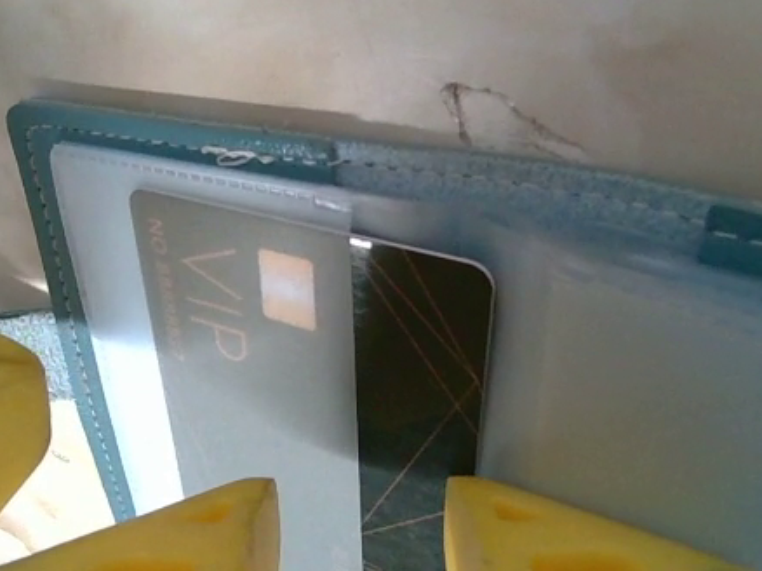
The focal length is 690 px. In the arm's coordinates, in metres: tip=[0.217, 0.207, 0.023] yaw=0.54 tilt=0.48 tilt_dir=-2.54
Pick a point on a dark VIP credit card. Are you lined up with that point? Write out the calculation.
Dark VIP credit card: pixel (420, 349)
Where the gripper would land: (397, 457)
Error right in the picture ≈ 0.003 m
Error up in the picture ≈ 0.020 m
Picture right, in the arm's axes = (cos(yaw), sin(yaw)) = (cos(0.54), sin(0.54)) = (0.858, 0.514)
Picture up, in the arm's axes = (-sin(yaw), cos(yaw)) = (-0.514, 0.858)
Move = error right * picture right + error up * picture up = 0.003 * (0.858, 0.514) + 0.020 * (-0.514, 0.858) = (-0.008, 0.019) m
New position = tip + move = (0.217, 0.207) + (-0.008, 0.019) = (0.209, 0.226) m
Distance to move = sqrt((-0.008)^2 + 0.019^2) = 0.021 m
Lined up (within 0.02 m)? 0.021 >= 0.02, so no
